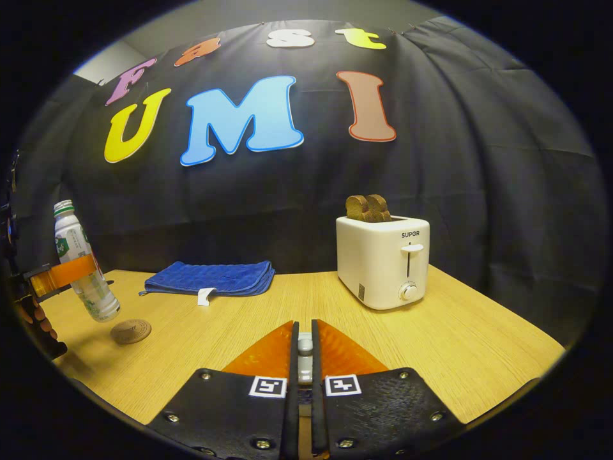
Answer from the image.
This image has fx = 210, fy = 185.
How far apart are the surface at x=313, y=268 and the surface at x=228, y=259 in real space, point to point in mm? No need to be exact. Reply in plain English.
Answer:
In the real scene, the surface at x=313, y=268 and the surface at x=228, y=259 are separated by 249 mm, point to point.
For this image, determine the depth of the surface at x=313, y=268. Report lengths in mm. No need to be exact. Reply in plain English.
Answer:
The distance from the camera to the surface at x=313, y=268 is 564 mm.
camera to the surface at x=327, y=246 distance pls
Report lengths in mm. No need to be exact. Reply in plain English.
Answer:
Measured from the camera, the surface at x=327, y=246 is 553 mm away.
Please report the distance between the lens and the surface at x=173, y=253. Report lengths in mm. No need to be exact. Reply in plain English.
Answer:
From the viewpoint of this photo, the surface at x=173, y=253 is 548 mm away.
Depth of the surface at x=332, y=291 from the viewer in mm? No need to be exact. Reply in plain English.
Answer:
Looking through the camera, the surface at x=332, y=291 is about 418 mm away.
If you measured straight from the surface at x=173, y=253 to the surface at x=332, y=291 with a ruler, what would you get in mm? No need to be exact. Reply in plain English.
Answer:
From the surface at x=173, y=253 to the surface at x=332, y=291 it is 507 mm.
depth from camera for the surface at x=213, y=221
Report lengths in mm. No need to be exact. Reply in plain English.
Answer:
The camera is separated from the surface at x=213, y=221 by 527 mm.
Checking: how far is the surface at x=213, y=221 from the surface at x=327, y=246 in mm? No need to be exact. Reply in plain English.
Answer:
The distance from the surface at x=213, y=221 to the surface at x=327, y=246 is 330 mm.
